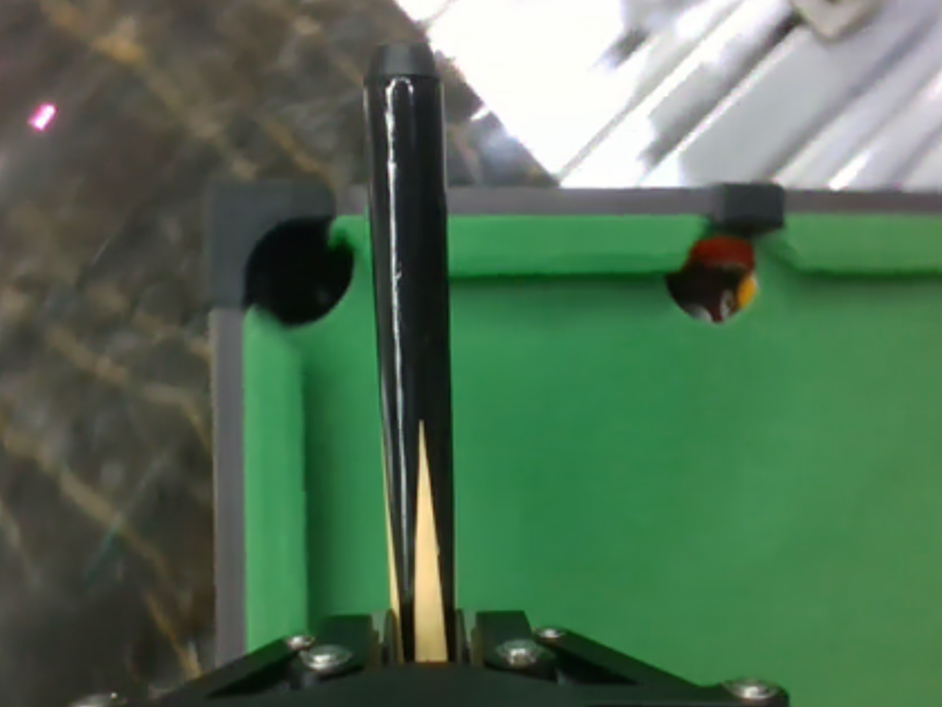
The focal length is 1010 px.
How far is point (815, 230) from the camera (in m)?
0.343
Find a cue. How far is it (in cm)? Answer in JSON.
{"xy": [402, 95], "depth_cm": 15.0}
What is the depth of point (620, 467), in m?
0.353
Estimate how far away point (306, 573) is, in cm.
31.8
